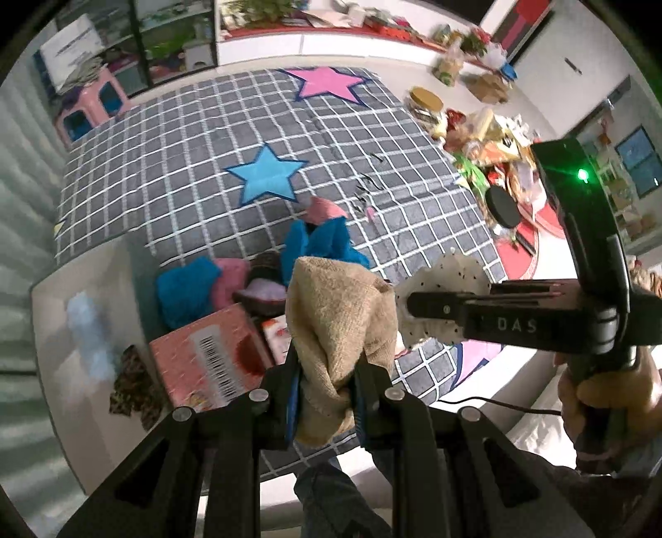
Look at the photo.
<question>What's the z-distance of the spot at (158, 384) from the camera?
A) 14.0 cm B) 42.5 cm C) 24.4 cm D) 73.9 cm</question>
<answer>C</answer>
<question>How far into the scene is the spot at (409, 401), counting from the camera?
A) 4.2 cm B) 7.3 cm C) 12.4 cm D) 2.5 cm</question>
<answer>B</answer>
<question>Where along the depth axis is the spot at (517, 287), counting from the camera?
A) 8.8 cm B) 15.6 cm C) 5.0 cm</question>
<answer>B</answer>
<question>If I'm looking through this camera, how far away is the spot at (461, 142)?
A) 61.4 cm B) 38.2 cm</question>
<answer>A</answer>
<question>How distant is the spot at (158, 384) from the spot at (146, 291)?
A) 16.6 cm B) 11.7 cm C) 23.5 cm</question>
<answer>B</answer>
<question>Tell me if the spot at (146, 291) is nearer to the camera than 40 cm.
A) No B) Yes</question>
<answer>B</answer>
